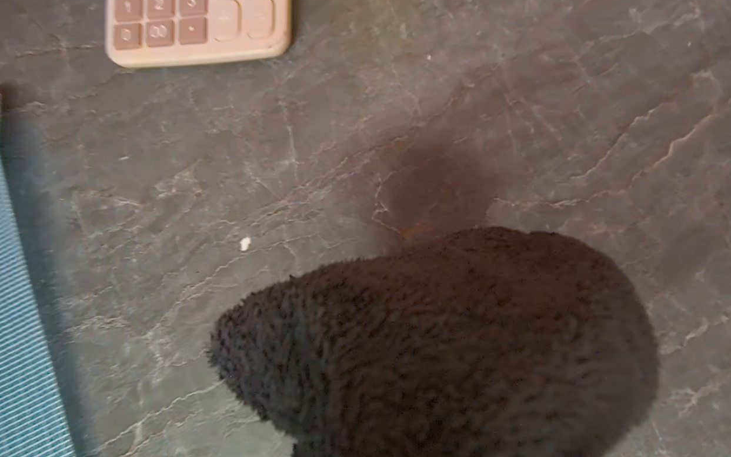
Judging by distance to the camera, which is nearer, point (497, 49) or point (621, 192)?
point (621, 192)

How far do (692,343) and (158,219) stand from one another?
11.73 inches

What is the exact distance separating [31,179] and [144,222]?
8.8 cm

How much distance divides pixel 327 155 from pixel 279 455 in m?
0.154

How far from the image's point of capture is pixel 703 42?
0.699 ft

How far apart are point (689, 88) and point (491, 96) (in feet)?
0.360

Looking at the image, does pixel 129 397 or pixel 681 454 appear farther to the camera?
pixel 129 397

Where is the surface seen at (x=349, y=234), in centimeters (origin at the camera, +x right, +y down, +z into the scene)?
(-0.8, 0.3, 22.5)

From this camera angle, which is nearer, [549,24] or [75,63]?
[549,24]

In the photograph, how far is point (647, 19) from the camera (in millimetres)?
222

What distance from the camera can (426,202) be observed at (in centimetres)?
22.2

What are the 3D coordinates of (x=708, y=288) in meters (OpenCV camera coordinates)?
(0.173, 0.028, 0.184)

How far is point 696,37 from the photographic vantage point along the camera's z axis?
0.214 m

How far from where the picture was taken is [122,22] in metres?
0.269

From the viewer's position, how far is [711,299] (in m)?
0.183

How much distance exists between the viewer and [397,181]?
228 mm

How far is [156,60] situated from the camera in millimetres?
263

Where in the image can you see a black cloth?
[438,365]
